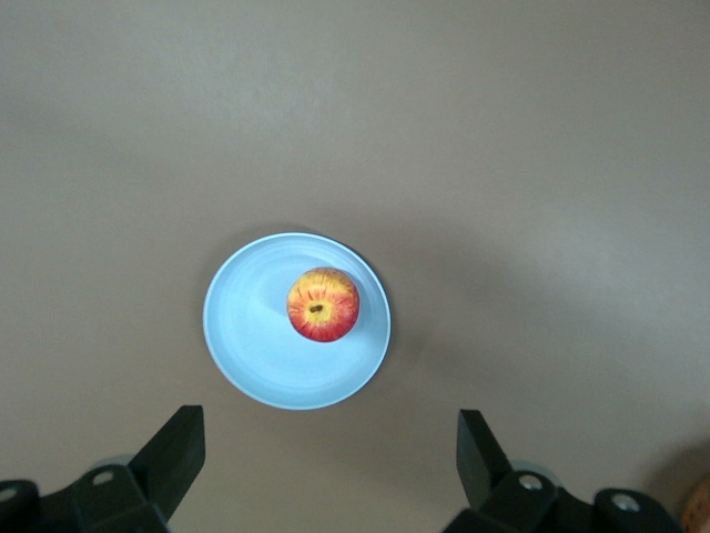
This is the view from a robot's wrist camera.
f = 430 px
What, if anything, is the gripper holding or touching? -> Nothing
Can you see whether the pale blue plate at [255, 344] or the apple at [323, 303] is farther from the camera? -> The pale blue plate.
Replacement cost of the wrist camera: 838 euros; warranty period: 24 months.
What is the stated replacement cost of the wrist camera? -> 838 euros
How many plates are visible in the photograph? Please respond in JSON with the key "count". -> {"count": 1}
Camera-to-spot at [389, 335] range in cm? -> About 48.7 cm.
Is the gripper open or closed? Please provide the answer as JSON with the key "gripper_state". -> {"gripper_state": "open"}
